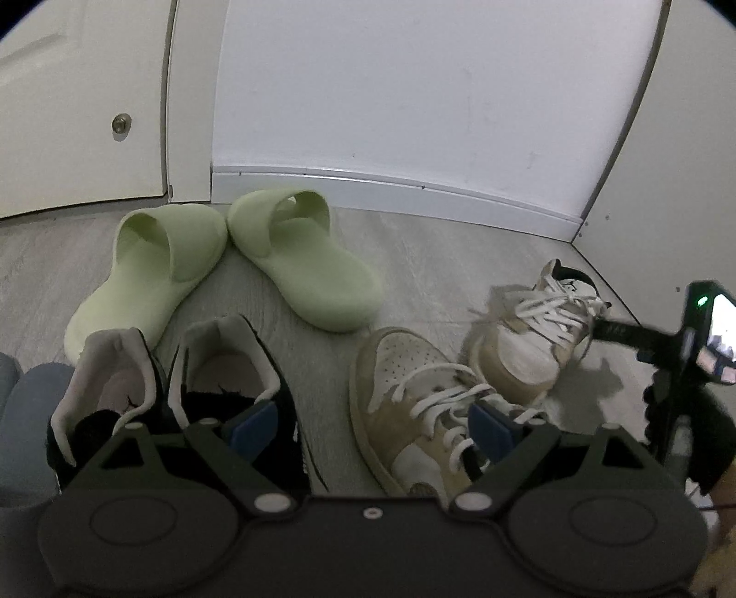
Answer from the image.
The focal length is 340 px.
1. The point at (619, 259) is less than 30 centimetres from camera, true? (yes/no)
No
